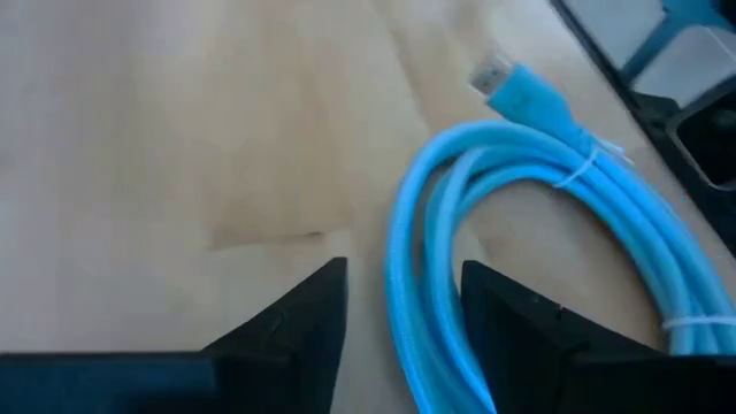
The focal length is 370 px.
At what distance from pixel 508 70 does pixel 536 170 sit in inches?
1.57

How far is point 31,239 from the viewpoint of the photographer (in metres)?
0.093

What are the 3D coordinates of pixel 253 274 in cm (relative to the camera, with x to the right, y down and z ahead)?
(-3.4, 1.8, 10.6)

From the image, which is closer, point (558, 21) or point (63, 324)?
point (63, 324)

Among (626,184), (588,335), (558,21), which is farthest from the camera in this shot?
(558,21)

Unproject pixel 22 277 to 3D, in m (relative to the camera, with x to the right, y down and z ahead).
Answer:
(-0.084, 0.016, 0.089)

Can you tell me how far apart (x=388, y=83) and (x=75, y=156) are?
115mm

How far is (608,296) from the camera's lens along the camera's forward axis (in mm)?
140

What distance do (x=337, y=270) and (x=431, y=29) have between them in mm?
151

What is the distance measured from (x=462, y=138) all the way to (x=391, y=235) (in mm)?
48

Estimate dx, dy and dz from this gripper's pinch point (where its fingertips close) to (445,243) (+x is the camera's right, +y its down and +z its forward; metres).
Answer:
(0.012, -0.009, 0.003)

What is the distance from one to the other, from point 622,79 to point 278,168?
0.714 ft

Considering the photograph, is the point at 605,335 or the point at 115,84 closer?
the point at 605,335

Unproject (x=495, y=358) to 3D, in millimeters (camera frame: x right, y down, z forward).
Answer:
(28, 33, 84)

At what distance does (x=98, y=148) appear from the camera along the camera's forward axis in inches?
4.27

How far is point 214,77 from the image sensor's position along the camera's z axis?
13.4 centimetres

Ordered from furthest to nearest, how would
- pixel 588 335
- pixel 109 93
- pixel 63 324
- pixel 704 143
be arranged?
pixel 704 143, pixel 109 93, pixel 63 324, pixel 588 335

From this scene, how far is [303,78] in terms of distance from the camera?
0.482ft

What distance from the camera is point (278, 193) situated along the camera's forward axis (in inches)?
4.74

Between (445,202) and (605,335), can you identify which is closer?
(605,335)

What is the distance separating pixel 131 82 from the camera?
0.401ft

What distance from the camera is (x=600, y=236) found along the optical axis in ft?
0.504

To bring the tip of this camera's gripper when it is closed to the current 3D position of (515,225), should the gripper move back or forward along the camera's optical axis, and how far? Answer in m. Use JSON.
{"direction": "forward", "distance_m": 0.032}

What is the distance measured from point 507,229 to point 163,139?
4.80 inches

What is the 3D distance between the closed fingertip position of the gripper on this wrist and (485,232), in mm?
42

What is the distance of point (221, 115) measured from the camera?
127 mm

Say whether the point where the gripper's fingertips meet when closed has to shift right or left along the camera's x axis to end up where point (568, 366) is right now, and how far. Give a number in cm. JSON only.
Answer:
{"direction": "right", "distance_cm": 2.1}
